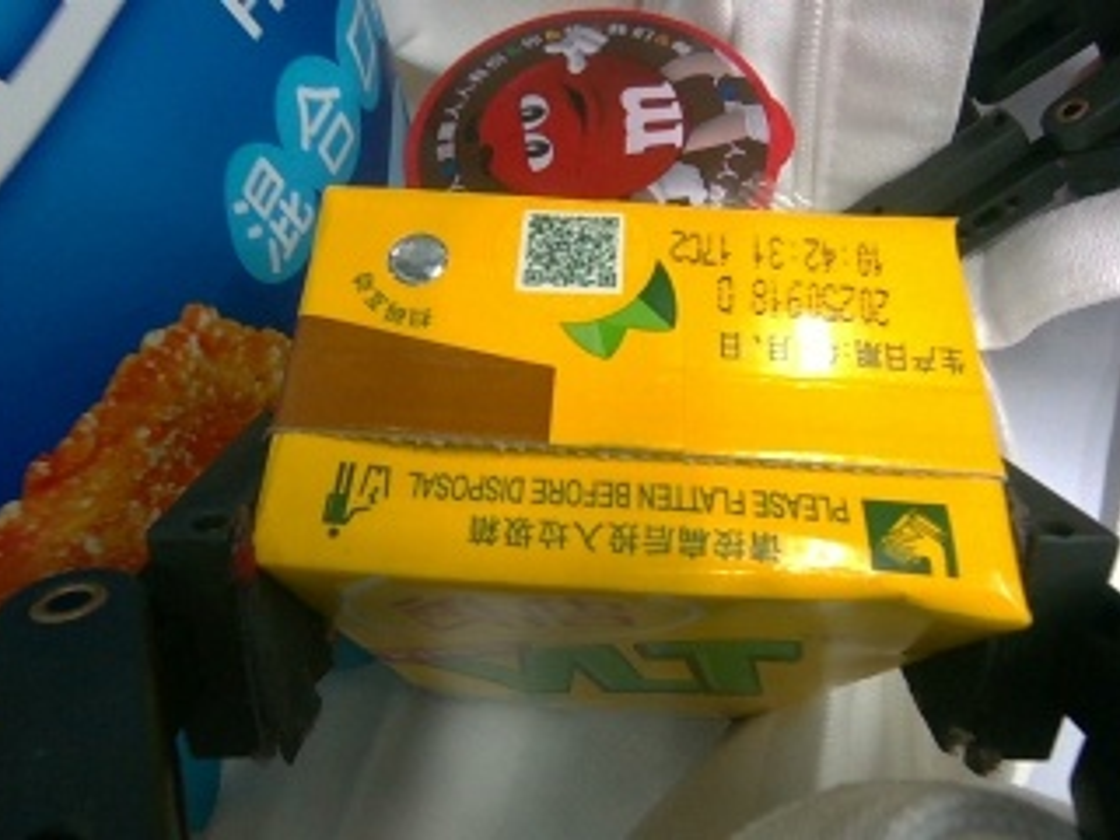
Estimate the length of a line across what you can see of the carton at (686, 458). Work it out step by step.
Physical span ≈ 6.7 cm
Opposite edges: (279, 435), (1003, 477)
Apparent span = √((1003 - 279)² + (477 - 435)²) = 725 px
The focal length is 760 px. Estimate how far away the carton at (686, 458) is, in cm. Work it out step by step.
Distance from the camera = focal length × physical span / apparent span = 760 × 6.7 / 725 = 7.0 cm
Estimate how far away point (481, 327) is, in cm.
7.6
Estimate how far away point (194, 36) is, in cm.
8.4
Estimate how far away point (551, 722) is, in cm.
16.1
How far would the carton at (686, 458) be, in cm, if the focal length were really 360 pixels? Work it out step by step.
Distance from the camera = focal length × physical span / apparent span = 360 × 6.7 / 725 = 3.3 cm
